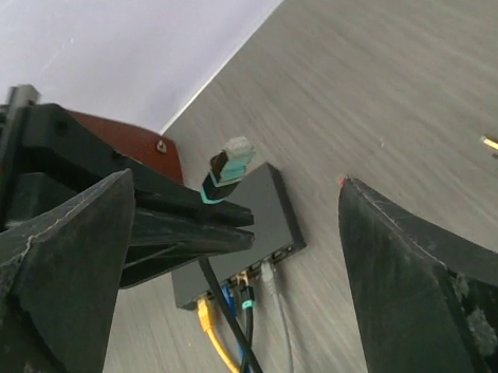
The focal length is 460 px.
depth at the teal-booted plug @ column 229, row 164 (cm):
18
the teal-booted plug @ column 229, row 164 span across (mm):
15
